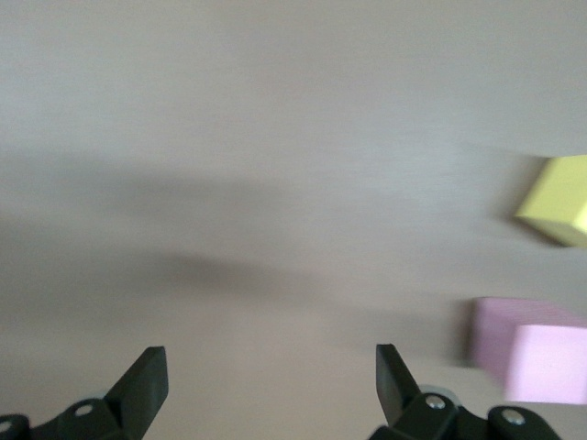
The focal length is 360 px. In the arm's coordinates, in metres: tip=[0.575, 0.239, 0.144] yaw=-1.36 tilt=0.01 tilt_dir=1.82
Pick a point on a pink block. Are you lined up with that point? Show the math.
Pink block: pixel (528, 341)
Going straight down, the gripper lands at: (284, 269)
Offset right in the picture ≈ 0.186 m
Offset up in the picture ≈ -0.046 m
Picture right, in the arm's axes = (cos(yaw), sin(yaw)) = (cos(-1.36), sin(-1.36)) = (0.209, -0.978)
Picture up, in the arm's axes = (-sin(yaw), cos(yaw)) = (0.978, 0.209)
Move = offset right * picture right + offset up * picture up = 0.186 * (0.209, -0.978) + (-0.046) * (0.978, 0.209) = (-0.006, -0.192) m
Goal = tip + move = (0.575, 0.239) + (-0.006, -0.192) = (0.569, 0.047) m
Distance to move = sqrt((-0.006)^2 + (-0.192)^2) = 0.192 m
Lined up (within 0.02 m)? 0.192 >= 0.02, so no
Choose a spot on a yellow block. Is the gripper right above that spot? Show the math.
Yellow block: pixel (555, 205)
Going straight down, the gripper lands at: (284, 269)
Offset right in the picture ≈ 0.216 m
Offset up in the picture ≈ 0.056 m
Picture right, in the arm's axes = (cos(yaw), sin(yaw)) = (cos(-1.36), sin(-1.36)) = (0.209, -0.978)
Picture up, in the arm's axes = (-sin(yaw), cos(yaw)) = (0.978, 0.209)
Move = offset right * picture right + offset up * picture up = 0.216 * (0.209, -0.978) + 0.056 * (0.978, 0.209) = (0.100, -0.200) m
Goal = tip + move = (0.575, 0.239) + (0.100, -0.200) = (0.675, 0.039) m
Distance to move = sqrt(0.100^2 + (-0.200)^2) = 0.224 m
Lined up (within 0.02 m)? 0.224 >= 0.02, so no
